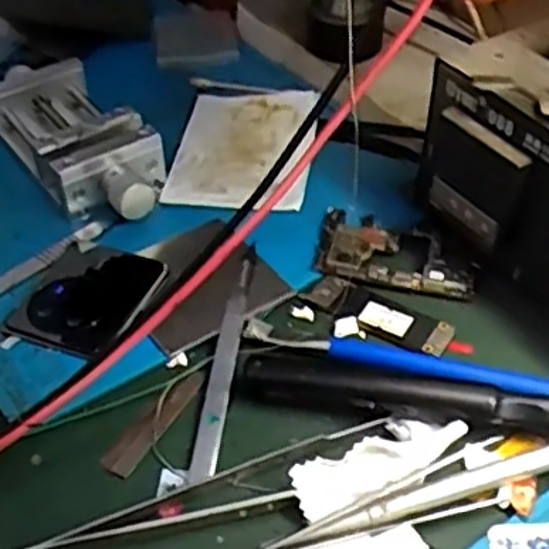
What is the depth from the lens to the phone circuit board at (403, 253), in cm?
37.1
